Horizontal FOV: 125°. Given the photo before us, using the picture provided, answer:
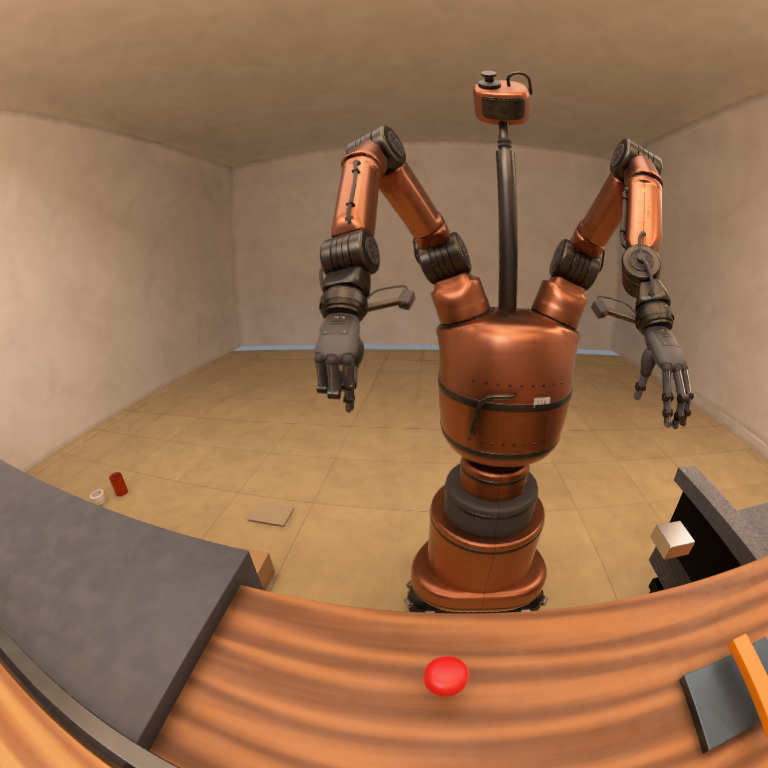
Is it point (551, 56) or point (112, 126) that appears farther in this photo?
point (112, 126)

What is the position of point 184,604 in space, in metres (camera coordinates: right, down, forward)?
(-0.276, 0.305, 0.367)

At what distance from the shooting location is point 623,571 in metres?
1.207

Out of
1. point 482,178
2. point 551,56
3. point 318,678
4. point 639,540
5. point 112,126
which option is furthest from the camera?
point 482,178

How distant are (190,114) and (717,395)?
6.308m

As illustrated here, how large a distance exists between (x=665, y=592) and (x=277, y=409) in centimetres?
317.8

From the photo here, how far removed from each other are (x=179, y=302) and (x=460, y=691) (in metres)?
5.033

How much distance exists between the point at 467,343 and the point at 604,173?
5647mm

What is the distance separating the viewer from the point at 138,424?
9.392 feet

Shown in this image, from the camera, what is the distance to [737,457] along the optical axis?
5.916 ft

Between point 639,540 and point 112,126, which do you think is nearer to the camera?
point 639,540

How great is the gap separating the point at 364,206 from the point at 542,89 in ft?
12.119

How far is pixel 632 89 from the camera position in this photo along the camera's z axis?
1905 millimetres

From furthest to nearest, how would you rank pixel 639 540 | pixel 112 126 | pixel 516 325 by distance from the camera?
pixel 112 126
pixel 639 540
pixel 516 325

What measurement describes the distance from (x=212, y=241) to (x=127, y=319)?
2.141 meters

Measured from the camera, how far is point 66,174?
1.971 m

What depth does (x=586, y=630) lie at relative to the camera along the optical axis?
0.336 m

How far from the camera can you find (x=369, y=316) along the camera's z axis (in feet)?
17.818

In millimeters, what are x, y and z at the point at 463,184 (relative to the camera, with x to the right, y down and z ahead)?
(1175, -2948, 4551)

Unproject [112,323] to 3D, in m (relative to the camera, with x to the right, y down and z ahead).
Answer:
(-2.948, -0.657, 3.000)

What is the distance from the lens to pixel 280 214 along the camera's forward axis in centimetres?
504.9

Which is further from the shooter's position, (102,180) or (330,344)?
(102,180)

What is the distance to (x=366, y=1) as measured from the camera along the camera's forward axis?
1336mm
